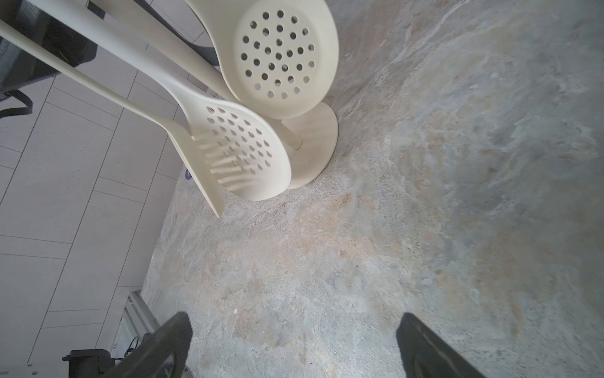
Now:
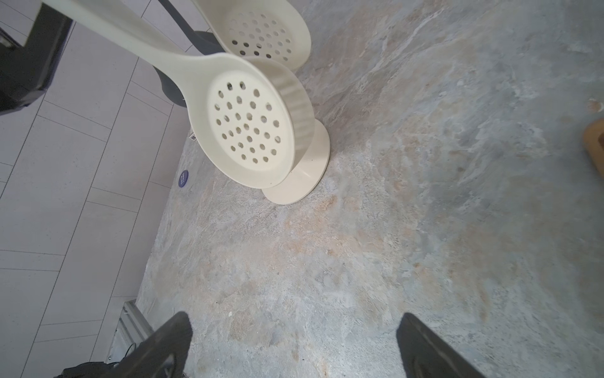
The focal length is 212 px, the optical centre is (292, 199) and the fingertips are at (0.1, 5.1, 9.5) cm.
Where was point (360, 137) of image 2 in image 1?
[378, 133]
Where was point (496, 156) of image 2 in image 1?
[535, 157]
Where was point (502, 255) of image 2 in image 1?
[539, 267]
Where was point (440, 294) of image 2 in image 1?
[465, 305]
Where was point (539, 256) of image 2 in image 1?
[583, 270]
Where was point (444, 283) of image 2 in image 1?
[469, 293]
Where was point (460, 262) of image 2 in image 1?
[488, 272]
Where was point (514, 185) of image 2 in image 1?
[556, 189]
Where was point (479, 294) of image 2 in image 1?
[510, 308]
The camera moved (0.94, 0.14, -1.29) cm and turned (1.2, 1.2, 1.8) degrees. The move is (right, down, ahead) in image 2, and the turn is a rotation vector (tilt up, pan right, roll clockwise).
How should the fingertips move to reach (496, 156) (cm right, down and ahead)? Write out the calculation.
In image 1: (535, 157)
Lens distortion: small
Corrected for the turn = (535, 157) rotated by (-1.2, -1.2, -1.8) degrees = (523, 155)
Shift in x = 523 − 496 = 27 px
Pixels from centre = 523 − 292 = 231 px
Depth = (focal length × move right − pixels from centre × move ahead) / shift = (212 × 0.94 − 231 × (-1.29)) / 27 = (199.28 − (-297.99)) / 27 = 497.27 / 27 = 18.4 cm
Right of the camera ≈ 17.8 cm
Down from the camera ≈ -3.6 cm
Offset = (right, down, depth) − fingertips = (17.8, -3.6, 18.4) − (0.1, 5.1, 9.5) = (17.7, -8.7, 8.9) cm
Would the fingertips close on that exact spot? no
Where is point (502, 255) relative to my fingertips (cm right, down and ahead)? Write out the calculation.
In image 1: (539, 267)
Lens distortion: small
Corrected for the turn = (539, 267) rotated by (-1.2, -1.2, -1.8) degrees = (532, 263)
Shift in x = 532 − 502 = 30 px
Pixels from centre = 532 − 292 = 240 px
Depth = (focal length × move right − pixels from centre × move ahead) / shift = (212 × 0.94 − 240 × (-1.29)) / 30 = (199.28 − (-309.6)) / 30 = 508.88 / 30 = 17.0 cm
Right of the camera ≈ 16.9 cm
Down from the camera ≈ 4.1 cm
Offset = (right, down, depth) − fingertips = (16.9, 4.1, 17.0) − (0.1, 5.1, 9.5) = (16.8, -1.0, 7.5) cm
Would the fingertips close on that exact spot? no
